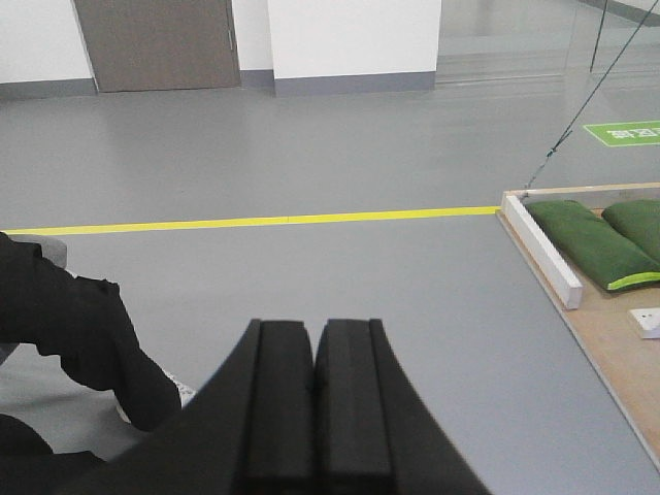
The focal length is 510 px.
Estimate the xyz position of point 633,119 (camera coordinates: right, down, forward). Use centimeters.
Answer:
(155.7, -52.0, 252.2)

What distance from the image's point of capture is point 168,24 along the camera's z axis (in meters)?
3.136

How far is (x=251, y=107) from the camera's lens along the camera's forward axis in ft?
9.765

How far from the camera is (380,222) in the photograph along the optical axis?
6.064 ft

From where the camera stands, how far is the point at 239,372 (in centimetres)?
10.5

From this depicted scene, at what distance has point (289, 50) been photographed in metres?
2.968

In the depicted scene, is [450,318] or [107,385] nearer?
[107,385]

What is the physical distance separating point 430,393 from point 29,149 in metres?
2.394

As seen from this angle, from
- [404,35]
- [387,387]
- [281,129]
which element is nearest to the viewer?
[387,387]

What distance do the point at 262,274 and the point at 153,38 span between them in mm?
2207

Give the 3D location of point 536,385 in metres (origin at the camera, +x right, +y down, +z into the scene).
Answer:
(0.515, 0.375, 1.202)

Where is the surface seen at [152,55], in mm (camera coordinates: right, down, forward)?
(-1034, -1070, 3235)

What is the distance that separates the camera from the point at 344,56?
2.987 meters

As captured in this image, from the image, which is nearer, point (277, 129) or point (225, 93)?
point (277, 129)

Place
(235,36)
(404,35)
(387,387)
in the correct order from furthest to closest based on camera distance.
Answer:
(235,36) > (404,35) > (387,387)

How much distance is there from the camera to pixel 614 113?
260.0 centimetres

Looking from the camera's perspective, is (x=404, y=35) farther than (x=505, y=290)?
Yes

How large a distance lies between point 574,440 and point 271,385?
1194 millimetres

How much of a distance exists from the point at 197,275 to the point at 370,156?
1.044 metres

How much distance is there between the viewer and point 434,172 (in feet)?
7.074

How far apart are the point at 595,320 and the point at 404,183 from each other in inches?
36.64

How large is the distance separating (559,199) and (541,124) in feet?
2.987

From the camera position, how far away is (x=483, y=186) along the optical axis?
203.5 centimetres
